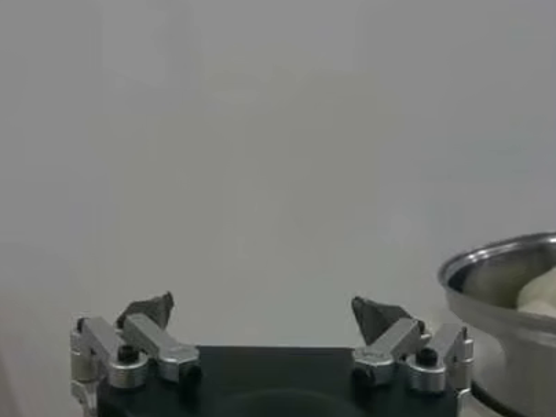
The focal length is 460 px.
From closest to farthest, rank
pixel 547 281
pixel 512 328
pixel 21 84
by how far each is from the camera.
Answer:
pixel 512 328
pixel 547 281
pixel 21 84

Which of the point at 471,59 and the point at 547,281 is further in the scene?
the point at 471,59

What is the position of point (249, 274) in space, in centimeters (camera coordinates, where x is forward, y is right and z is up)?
(66.1, -4.2, -9.5)

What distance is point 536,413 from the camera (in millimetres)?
282

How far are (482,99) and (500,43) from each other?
81mm

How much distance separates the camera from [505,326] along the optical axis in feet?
0.953

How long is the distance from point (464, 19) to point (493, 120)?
0.475 feet

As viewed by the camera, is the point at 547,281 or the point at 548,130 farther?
the point at 548,130

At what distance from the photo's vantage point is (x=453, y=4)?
639mm

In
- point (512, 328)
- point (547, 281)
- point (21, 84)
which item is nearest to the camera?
point (512, 328)

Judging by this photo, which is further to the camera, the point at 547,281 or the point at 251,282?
the point at 251,282

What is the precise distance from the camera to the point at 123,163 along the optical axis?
0.640 m

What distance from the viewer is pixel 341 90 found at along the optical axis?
2.102 feet

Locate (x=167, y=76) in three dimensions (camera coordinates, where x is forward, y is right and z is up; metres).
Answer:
(0.631, -0.158, 0.188)

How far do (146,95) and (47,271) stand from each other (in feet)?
0.980

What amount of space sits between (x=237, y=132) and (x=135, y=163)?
0.153 metres

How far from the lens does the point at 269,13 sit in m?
0.629

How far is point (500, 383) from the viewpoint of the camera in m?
0.301

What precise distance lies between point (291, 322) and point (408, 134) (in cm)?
31.7

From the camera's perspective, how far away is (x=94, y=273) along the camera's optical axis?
0.653 m

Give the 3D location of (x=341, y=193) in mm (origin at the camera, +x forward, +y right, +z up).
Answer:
(653, 89, 22)

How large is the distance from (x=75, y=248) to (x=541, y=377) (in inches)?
23.14

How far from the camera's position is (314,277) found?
26.18 inches
